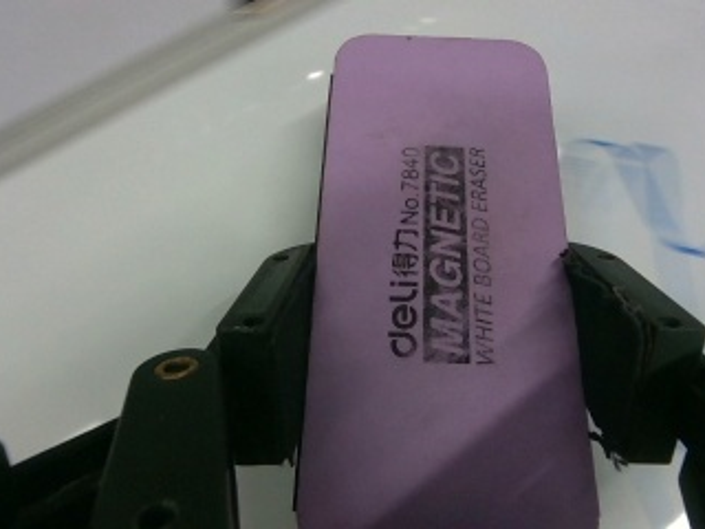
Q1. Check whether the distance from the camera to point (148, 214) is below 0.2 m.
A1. Yes.

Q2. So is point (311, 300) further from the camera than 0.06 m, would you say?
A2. Yes.

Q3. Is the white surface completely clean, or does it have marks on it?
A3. It has some blue marks on it, over on the right.

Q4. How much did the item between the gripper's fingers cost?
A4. The photo doesn't show a price, so I can't tell what it cost.

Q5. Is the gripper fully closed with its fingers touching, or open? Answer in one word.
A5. Open

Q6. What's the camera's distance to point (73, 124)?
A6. 0.158 m.

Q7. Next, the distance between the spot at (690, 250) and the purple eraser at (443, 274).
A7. 0.080 m.

